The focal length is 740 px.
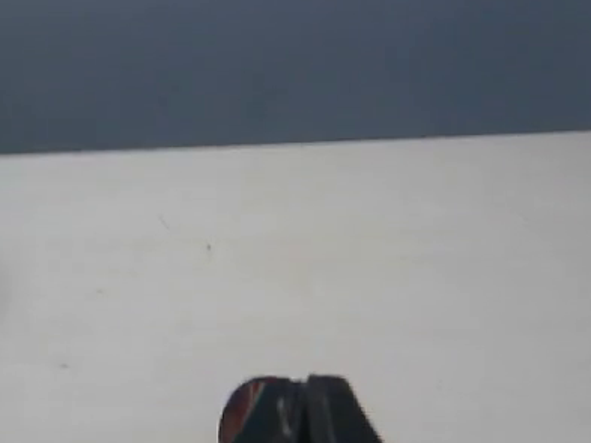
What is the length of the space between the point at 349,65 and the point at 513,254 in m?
0.495

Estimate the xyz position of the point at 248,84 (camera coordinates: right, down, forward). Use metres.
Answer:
(-0.060, -0.176, 0.955)

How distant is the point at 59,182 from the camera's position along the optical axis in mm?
647

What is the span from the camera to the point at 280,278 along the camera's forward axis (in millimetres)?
500

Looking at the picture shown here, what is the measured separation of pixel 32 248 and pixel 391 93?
55.4 cm

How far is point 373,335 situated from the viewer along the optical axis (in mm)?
442

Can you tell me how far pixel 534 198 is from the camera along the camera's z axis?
0.577 meters

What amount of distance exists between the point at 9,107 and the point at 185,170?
42.1 cm

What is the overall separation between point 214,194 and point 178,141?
402 millimetres

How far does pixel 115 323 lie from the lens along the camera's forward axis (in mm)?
468

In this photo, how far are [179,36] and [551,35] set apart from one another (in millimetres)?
463

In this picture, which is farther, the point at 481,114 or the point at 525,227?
the point at 481,114

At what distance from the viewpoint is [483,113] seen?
981 mm

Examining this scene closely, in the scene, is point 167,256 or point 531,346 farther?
point 167,256

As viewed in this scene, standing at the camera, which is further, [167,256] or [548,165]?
[548,165]

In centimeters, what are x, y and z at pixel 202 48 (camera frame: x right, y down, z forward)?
(-11.6, -21.5, 93.0)

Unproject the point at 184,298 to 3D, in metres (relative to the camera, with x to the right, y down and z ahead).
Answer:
(-0.073, 0.050, 0.485)

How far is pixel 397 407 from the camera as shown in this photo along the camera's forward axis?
15.34 inches

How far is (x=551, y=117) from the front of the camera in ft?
3.238

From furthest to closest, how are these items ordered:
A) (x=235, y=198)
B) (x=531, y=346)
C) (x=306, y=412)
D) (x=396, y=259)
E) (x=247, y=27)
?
(x=247, y=27) > (x=235, y=198) > (x=396, y=259) > (x=531, y=346) > (x=306, y=412)

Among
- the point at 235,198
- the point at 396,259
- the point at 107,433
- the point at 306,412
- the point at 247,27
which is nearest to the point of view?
the point at 306,412

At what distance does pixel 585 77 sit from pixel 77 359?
0.772 meters

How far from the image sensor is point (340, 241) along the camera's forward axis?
537 millimetres
